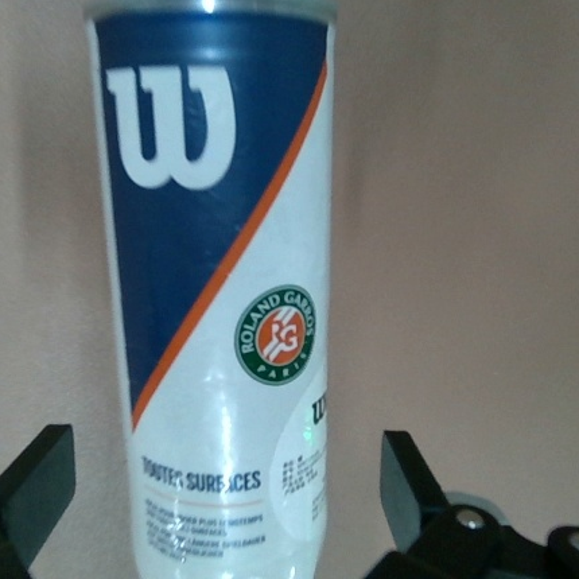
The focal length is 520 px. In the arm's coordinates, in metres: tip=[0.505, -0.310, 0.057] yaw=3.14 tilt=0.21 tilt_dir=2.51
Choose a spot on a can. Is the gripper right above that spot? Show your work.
Can: pixel (216, 282)
Going straight down, the gripper lands at: (228, 459)
Offset right in the image: about -0.002 m
Offset up in the image: about 0.059 m
Image right, in the arm's axes = (cos(yaw), sin(yaw)) = (cos(3.14), sin(3.14)) = (-1.000, 0.002)
Image up, in the arm's axes = (-sin(yaw), cos(yaw)) = (-0.002, -1.000)
Move = offset right * image right + offset up * image up = -0.002 * (-1.000, 0.002) + 0.059 * (-0.002, -1.000) = (0.002, -0.059) m
Goal = tip + move = (0.505, -0.310) + (0.002, -0.059) = (0.507, -0.369) m
Distance to move = sqrt(0.002^2 + (-0.059)^2) = 0.059 m
Lined up (within 0.02 m)? 0.059 >= 0.02, so no
